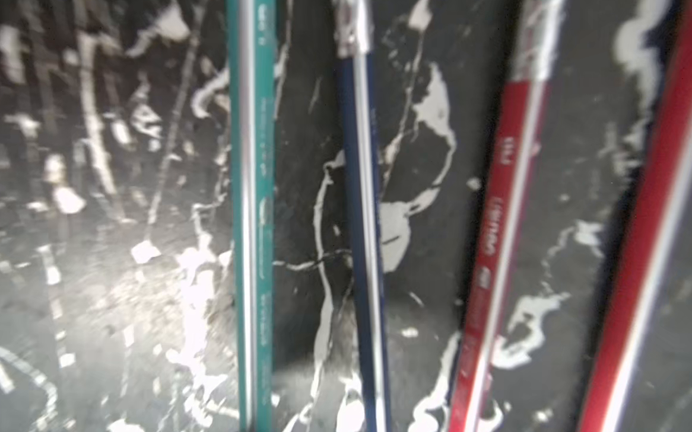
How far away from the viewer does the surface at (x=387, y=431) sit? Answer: 4.5 in
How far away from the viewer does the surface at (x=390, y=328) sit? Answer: 4.3 in
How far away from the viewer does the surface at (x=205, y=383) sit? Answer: 4.4 in
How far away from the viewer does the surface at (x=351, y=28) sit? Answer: 3.3 in
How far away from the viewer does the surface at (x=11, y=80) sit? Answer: 3.2 in
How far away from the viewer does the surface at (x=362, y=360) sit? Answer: 4.2 in
